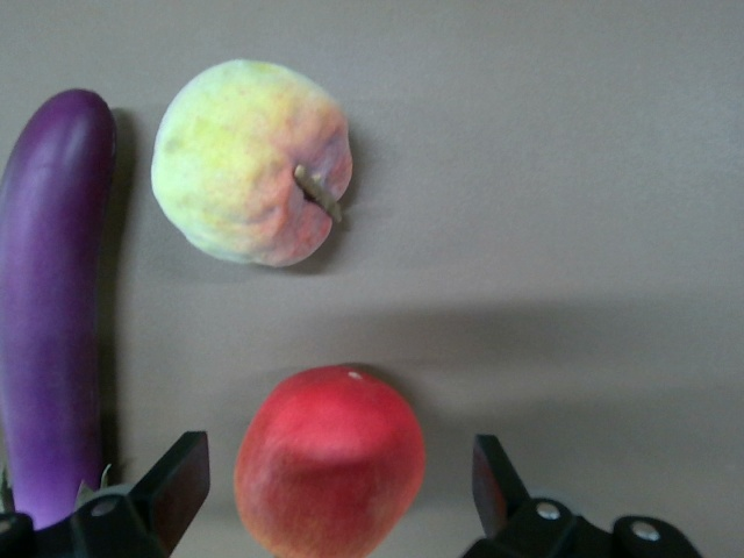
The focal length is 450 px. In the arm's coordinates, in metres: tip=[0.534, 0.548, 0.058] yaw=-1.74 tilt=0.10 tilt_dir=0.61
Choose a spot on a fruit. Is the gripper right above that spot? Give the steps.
Fruit: at (329, 465)
Going straight down, the gripper lands at: (345, 444)
Offset right in the image ≈ -0.005 m
Offset up in the image ≈ -0.005 m
Image right, in the arm's axes = (cos(yaw), sin(yaw)) = (cos(-1.74), sin(-1.74)) = (-0.168, -0.986)
Image up, in the arm's axes = (-sin(yaw), cos(yaw)) = (0.986, -0.168)
Move = offset right * image right + offset up * image up = -0.005 * (-0.168, -0.986) + (-0.005) * (0.986, -0.168) = (-0.004, 0.006) m
Goal = tip + move = (0.534, 0.548) + (-0.004, 0.006) = (0.530, 0.554) m
Distance to move = sqrt((-0.004)^2 + 0.006^2) = 0.007 m
Lined up (within 0.02 m)? 0.007 < 0.02, so yes
